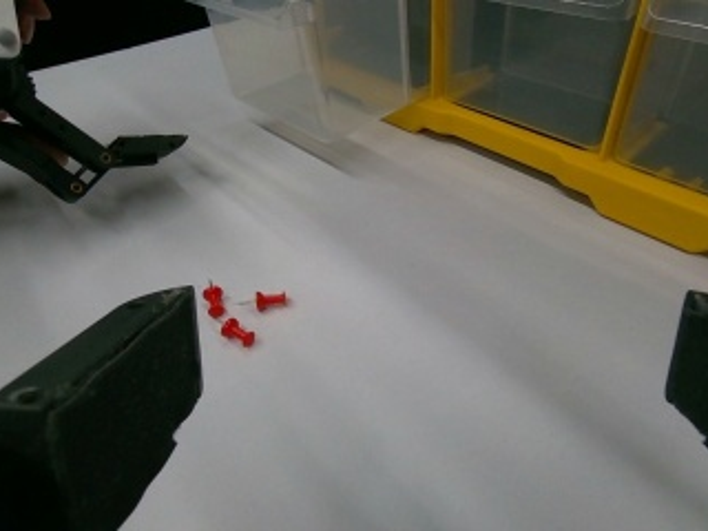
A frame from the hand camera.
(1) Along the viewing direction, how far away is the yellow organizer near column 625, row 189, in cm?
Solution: 23.0 centimetres
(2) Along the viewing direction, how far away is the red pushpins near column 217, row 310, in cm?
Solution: 22.3 centimetres
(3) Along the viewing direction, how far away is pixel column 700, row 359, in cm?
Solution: 8.1 centimetres
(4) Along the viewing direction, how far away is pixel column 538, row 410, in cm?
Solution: 17.0 centimetres
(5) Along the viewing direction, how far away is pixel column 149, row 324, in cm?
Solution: 7.3 centimetres
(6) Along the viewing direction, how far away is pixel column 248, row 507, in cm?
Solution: 15.8 centimetres
